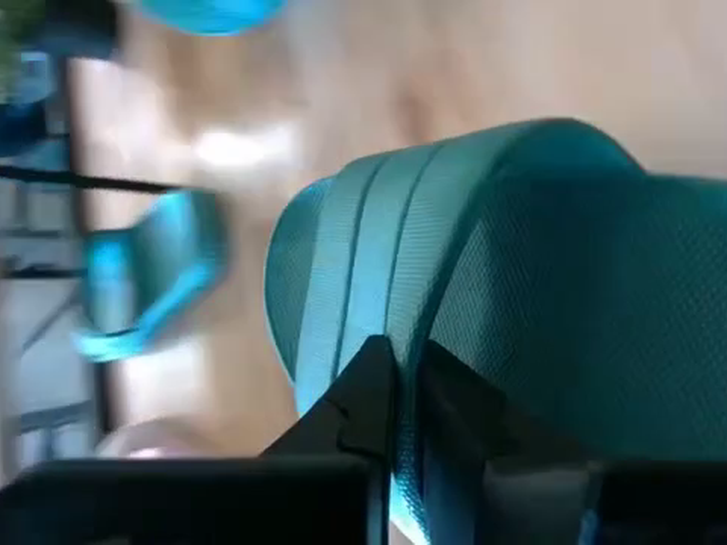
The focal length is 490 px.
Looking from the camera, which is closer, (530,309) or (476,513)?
(476,513)

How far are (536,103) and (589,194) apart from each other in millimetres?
87

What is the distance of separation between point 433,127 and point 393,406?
185 millimetres

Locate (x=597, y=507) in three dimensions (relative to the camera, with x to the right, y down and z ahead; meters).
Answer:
(0.018, 0.018, 0.037)

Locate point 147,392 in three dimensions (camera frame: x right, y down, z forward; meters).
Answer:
(-0.203, 0.113, 0.459)

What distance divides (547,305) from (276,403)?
0.233 metres

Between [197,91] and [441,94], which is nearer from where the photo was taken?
[441,94]

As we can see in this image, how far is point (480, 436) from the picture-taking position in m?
0.063

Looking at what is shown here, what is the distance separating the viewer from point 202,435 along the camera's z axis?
38.7cm

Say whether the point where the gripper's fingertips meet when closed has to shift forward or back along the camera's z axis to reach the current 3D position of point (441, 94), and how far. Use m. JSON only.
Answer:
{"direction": "forward", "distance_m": 0.123}

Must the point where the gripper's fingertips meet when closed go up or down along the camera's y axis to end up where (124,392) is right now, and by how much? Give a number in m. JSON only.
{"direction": "down", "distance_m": 0.102}

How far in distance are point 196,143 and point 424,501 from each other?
14.65 inches

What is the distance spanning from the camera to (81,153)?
1.950 feet

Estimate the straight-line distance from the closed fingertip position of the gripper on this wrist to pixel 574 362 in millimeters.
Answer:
47

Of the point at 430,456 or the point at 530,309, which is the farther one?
the point at 530,309

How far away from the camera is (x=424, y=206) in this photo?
0.102 metres

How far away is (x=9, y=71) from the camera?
454 mm

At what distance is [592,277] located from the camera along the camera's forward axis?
12.7cm

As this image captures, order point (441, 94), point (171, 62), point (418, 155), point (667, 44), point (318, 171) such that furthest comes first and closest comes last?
point (171, 62) > point (318, 171) > point (441, 94) > point (667, 44) > point (418, 155)

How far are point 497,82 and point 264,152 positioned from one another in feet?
0.565

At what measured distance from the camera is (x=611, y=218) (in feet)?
0.415

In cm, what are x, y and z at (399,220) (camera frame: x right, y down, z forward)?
(0.8, -1.1, 10.8)

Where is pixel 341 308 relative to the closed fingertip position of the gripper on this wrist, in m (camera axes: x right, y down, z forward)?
(-0.016, -0.012, 0.009)

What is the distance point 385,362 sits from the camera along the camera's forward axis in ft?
0.292

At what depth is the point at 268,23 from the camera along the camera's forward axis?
32.9cm

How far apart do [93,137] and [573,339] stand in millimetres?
598

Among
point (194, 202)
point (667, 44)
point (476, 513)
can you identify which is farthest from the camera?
point (194, 202)
